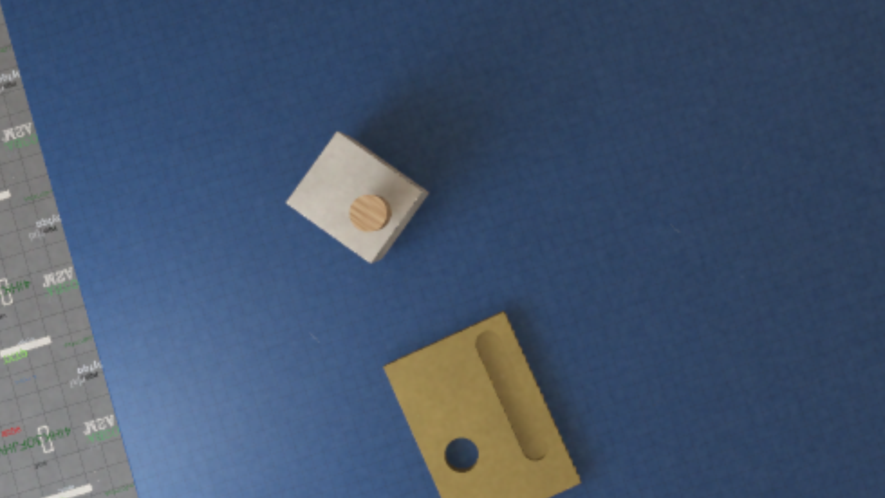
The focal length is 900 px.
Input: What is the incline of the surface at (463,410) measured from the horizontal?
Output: 0 deg
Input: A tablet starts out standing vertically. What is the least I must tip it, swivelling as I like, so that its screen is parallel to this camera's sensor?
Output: 85 deg
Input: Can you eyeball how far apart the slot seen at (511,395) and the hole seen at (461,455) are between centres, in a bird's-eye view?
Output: 74 millimeters
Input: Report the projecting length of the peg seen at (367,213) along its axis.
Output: 32 millimeters
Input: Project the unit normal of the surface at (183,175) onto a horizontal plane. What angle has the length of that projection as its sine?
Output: 0 deg
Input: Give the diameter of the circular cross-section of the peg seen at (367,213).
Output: 32 millimeters
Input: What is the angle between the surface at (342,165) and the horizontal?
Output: 0 deg
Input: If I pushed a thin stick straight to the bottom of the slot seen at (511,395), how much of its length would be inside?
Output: 7 millimeters
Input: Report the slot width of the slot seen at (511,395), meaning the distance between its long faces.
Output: 25 millimeters
